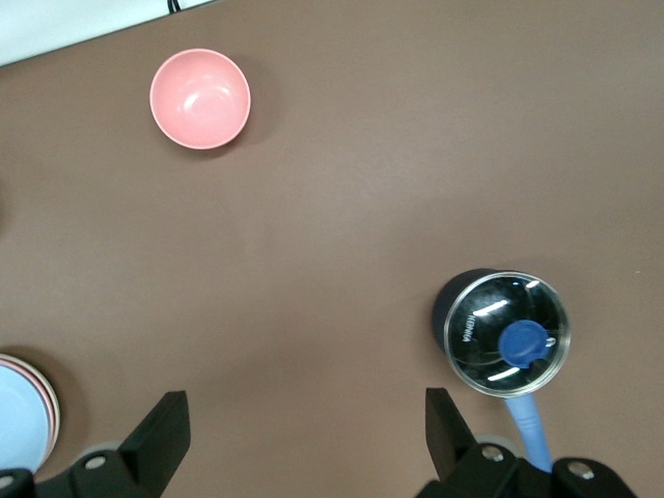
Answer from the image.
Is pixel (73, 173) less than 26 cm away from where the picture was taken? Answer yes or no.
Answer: No.
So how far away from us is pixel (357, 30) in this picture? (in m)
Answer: Looks like 0.599 m.
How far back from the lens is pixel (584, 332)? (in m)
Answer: I'd say 0.632 m.
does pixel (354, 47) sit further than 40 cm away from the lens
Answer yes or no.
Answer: Yes.
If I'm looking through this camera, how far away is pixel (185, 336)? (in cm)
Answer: Estimated at 61.7 cm.
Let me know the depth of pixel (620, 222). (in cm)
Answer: I'd estimate 62.4 cm.
